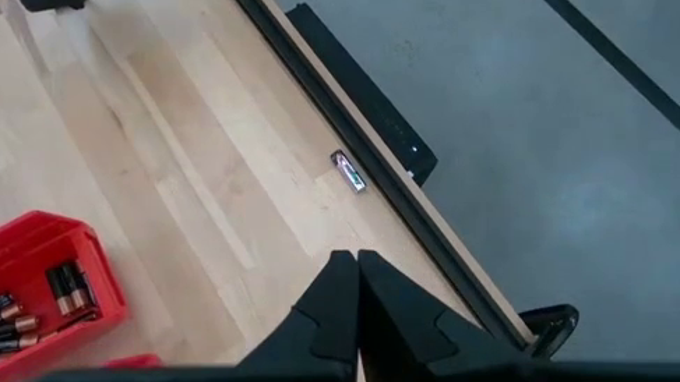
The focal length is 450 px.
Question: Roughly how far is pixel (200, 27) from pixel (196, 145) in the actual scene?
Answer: 0.15 m

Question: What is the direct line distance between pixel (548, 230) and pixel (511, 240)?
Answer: 0.12 m

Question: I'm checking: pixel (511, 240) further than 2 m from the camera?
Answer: no

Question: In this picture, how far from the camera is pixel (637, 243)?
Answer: 1.43 m

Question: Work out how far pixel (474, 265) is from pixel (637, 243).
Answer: 1.25 m

